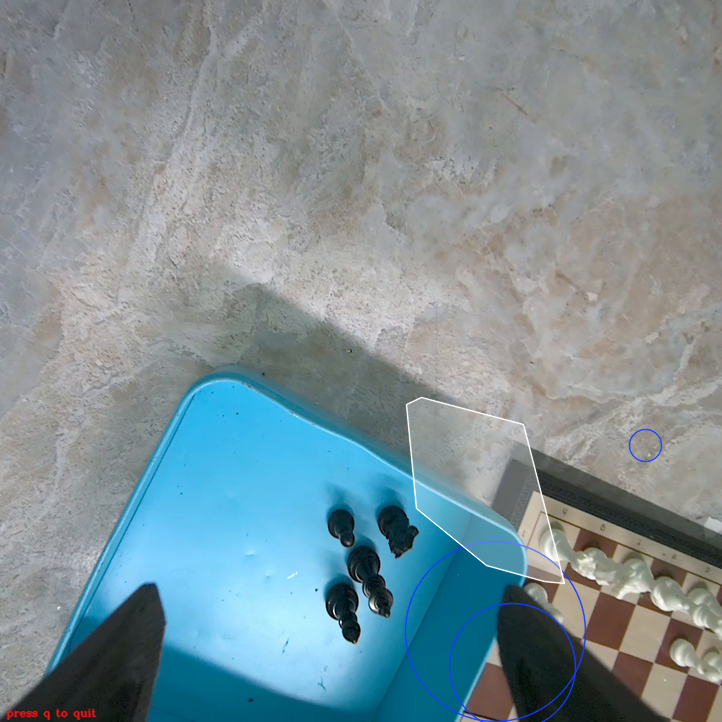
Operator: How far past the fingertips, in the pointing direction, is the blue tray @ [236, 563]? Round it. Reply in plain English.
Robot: Measured along the approach axis, the fingertips are short of the blue tray @ [236, 563] by 4 inches.
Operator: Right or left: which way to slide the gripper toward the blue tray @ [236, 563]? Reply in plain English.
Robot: In the photo, the blue tray @ [236, 563] is found to the left of the gripper.
